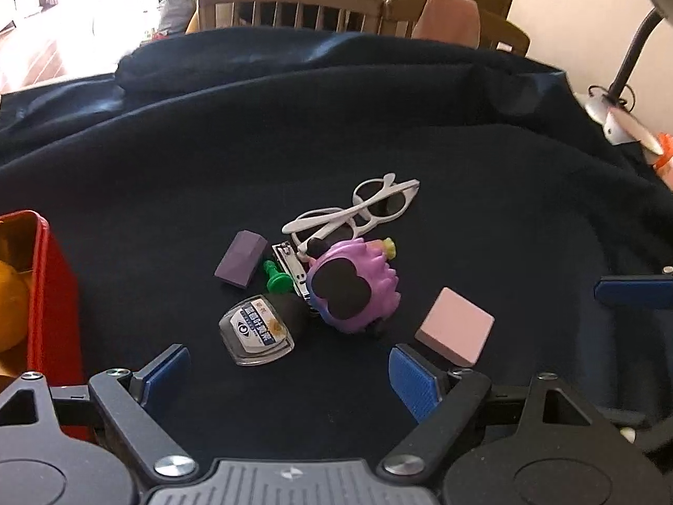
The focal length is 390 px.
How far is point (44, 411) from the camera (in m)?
0.071
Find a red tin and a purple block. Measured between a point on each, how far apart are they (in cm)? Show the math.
Red tin: at (57, 274), depth ≈ 19.7 cm
Purple block: at (241, 257), depth ≈ 24.7 cm
Gap across the image ≈ 10.3 cm
Depth gap = 24.7 - 19.7 = 5.0 cm
Distance = √(gap across the image² + depth gap²) = √(10.3² + 5.0²) = 11.4 cm
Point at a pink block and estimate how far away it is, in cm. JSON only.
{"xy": [453, 323], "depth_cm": 23.1}
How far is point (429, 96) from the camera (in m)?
0.361
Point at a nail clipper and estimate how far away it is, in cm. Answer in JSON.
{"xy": [291, 268], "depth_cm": 25.0}
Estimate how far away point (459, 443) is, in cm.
6.8
